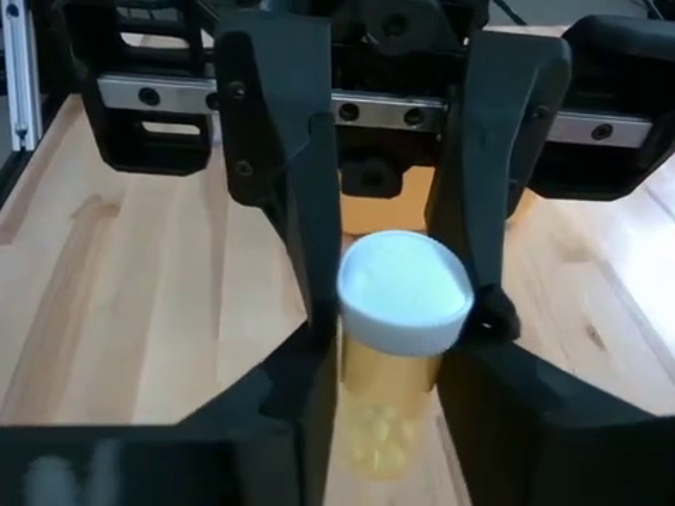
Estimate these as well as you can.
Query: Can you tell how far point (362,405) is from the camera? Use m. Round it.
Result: approx. 0.10 meters
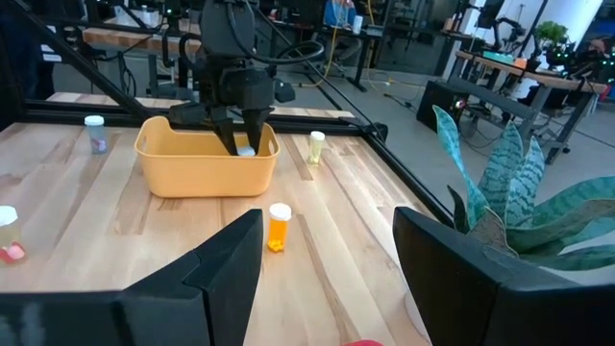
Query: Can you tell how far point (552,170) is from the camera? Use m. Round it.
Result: approx. 2.98 meters
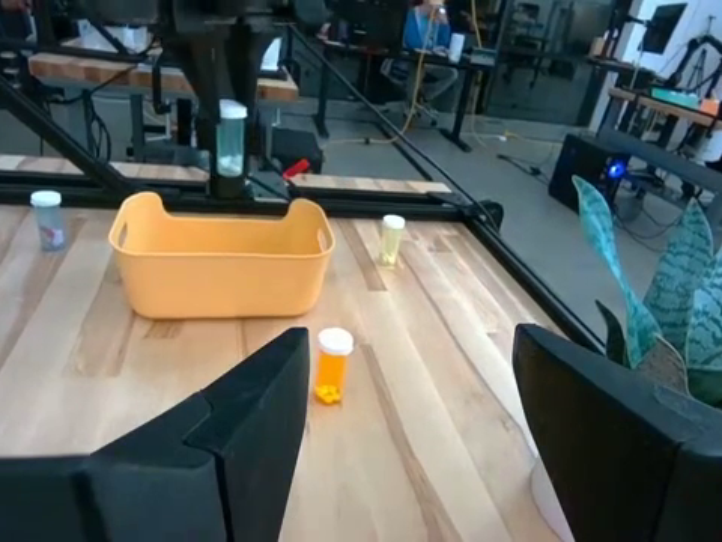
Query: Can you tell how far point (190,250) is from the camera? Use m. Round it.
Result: approx. 0.55 meters
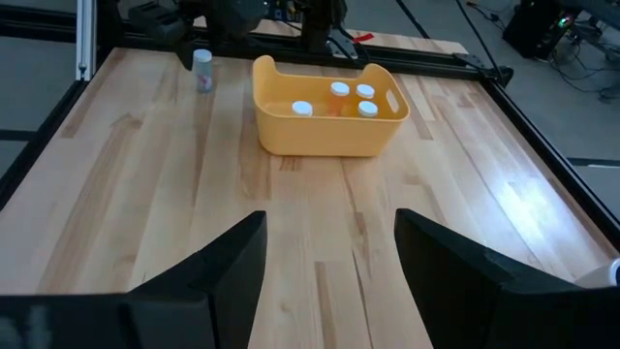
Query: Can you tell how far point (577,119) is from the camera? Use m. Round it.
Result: approx. 2.31 meters
